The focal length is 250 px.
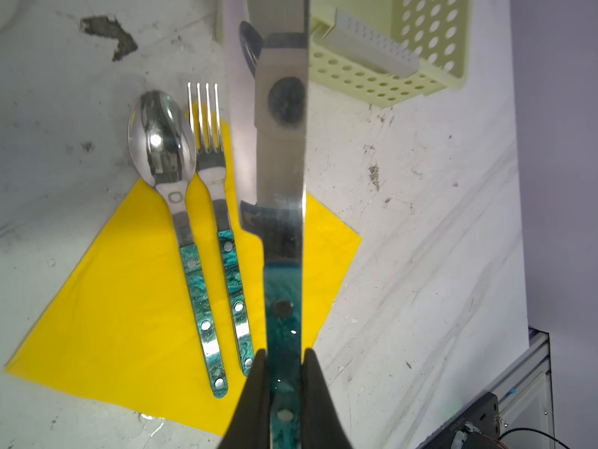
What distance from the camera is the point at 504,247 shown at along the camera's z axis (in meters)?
0.437

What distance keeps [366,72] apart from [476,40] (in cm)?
30.5

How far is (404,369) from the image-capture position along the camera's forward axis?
0.317 m

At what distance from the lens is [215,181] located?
0.198 metres

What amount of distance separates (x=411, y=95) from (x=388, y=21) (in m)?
0.101

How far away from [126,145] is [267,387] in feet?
0.576

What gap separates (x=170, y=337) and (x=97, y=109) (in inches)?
6.15

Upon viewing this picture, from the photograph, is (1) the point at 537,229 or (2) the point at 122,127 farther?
(1) the point at 537,229

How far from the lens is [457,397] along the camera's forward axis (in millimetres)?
374

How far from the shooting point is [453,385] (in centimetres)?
36.8

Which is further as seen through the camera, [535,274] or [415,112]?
[535,274]

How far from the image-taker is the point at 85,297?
158 mm

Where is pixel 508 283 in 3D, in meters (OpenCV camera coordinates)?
(0.354, 0.093, 0.447)

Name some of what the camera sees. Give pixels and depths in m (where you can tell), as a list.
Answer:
- spoon (162,136): 0.160 m
- paper napkin (120,311): 0.168 m
- black box (459,425): 0.367 m
- knife (280,233)

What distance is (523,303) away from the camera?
18.66 inches

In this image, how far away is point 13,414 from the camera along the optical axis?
0.470 feet

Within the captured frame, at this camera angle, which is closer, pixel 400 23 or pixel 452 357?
pixel 400 23

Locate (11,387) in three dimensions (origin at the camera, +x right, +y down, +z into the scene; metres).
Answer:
(-0.172, 0.091, 0.142)
